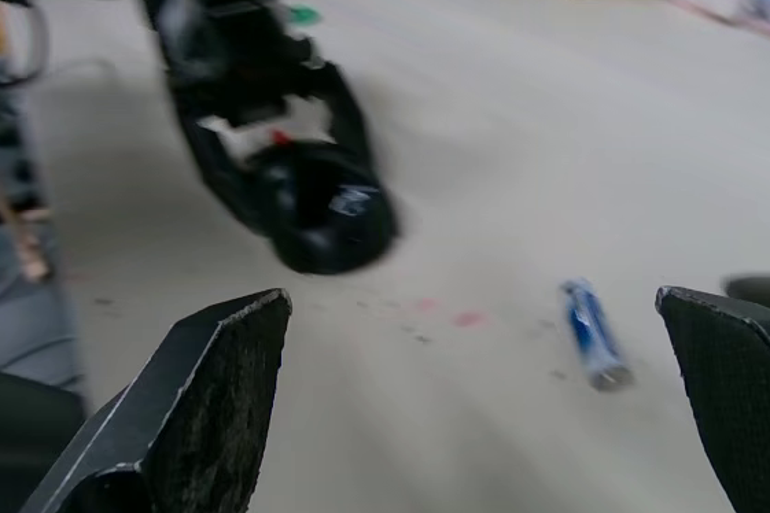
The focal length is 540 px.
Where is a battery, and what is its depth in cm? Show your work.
Position in the image: (590, 335)
Edge pixels: (576, 341), (608, 327)
Size in the image = √((608 - 576)² + (341 - 327)²) = 35 px
Real size ≈ 1.4 cm
Depth = focal length · real size / size in the image = 540 · 1.4 / 35 = 21.6 cm
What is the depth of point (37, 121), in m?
0.350
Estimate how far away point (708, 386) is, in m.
0.086
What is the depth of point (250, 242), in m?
0.257
